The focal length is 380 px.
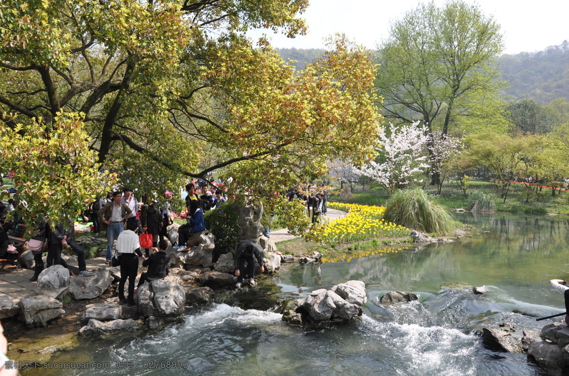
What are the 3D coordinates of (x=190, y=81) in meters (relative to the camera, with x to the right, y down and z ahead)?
(-2.45, -2.78, 9.97)

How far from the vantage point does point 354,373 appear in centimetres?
572

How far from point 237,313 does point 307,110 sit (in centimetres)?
438

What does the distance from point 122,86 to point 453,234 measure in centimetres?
1535

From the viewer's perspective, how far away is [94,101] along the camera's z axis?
364 inches

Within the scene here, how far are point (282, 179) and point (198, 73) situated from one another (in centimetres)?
391

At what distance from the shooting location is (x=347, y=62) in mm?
14148

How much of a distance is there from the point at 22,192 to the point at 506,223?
2437cm

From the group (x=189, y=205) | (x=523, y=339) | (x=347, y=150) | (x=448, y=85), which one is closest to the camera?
(x=523, y=339)

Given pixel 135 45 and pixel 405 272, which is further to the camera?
pixel 405 272

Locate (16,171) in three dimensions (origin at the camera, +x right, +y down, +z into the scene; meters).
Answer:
(-3.84, -0.24, 5.50)

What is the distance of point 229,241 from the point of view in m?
11.0

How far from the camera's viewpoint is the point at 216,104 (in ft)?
50.2

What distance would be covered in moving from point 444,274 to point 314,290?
4.41 metres

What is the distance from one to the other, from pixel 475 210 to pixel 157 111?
27.2 meters

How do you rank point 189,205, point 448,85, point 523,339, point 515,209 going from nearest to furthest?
point 523,339
point 189,205
point 515,209
point 448,85

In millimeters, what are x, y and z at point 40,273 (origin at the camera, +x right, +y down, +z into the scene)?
(-4747, 1674, 7461)

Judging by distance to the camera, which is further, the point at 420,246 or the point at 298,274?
the point at 420,246

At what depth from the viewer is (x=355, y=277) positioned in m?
10.8

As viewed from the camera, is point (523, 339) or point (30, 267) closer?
point (523, 339)

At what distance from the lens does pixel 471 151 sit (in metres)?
32.8

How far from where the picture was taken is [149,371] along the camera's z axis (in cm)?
563

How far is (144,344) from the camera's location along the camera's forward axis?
6406mm
